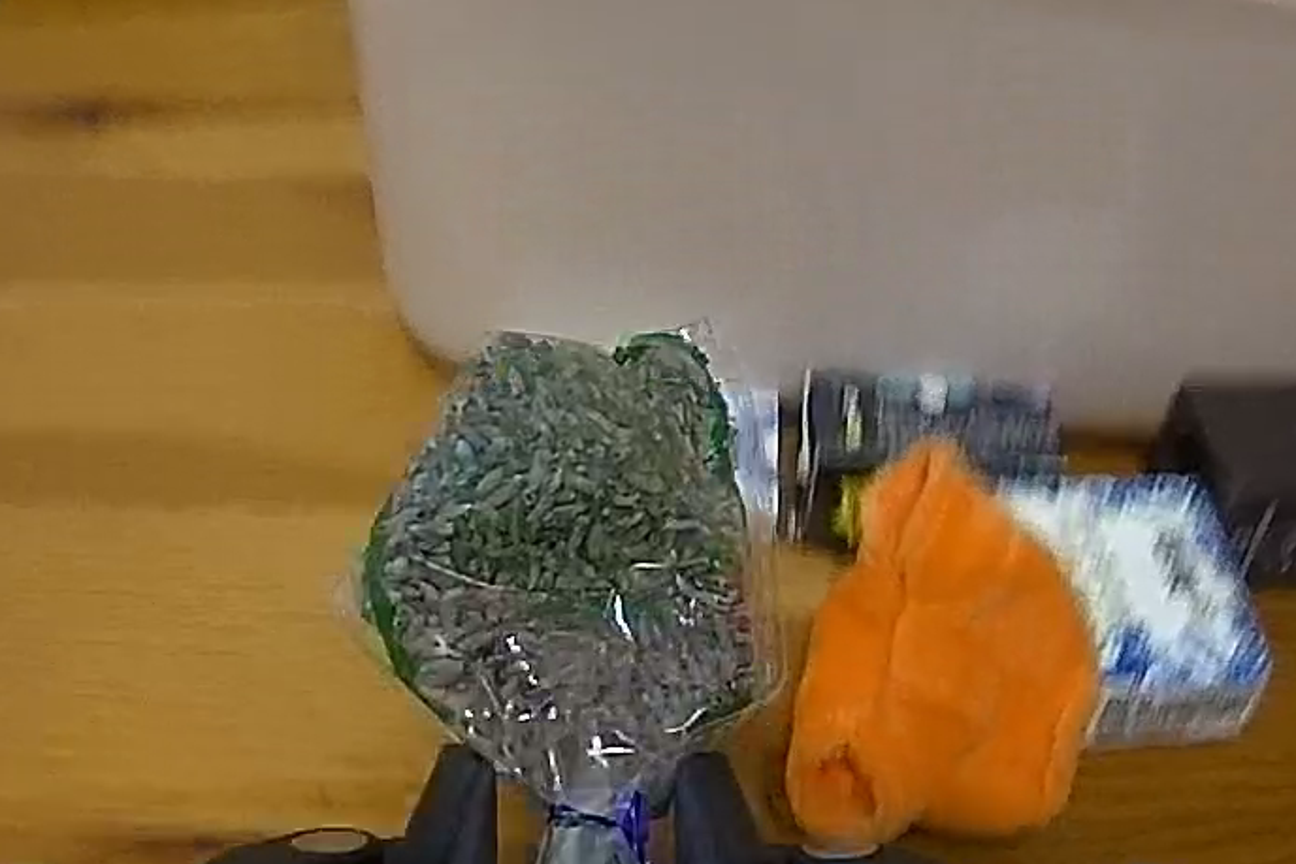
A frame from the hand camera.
Question: Out of the beige plastic bin located at (831, 19) and the orange cloth located at (946, 682), which is larger in reality?
(A) the orange cloth
(B) the beige plastic bin
Answer: (B)

Question: Considering only the image's vertical axis, to reach the orange cloth located at (946, 682), which way does the beige plastic bin located at (831, 19) need to move?
(A) up
(B) down
Answer: (B)

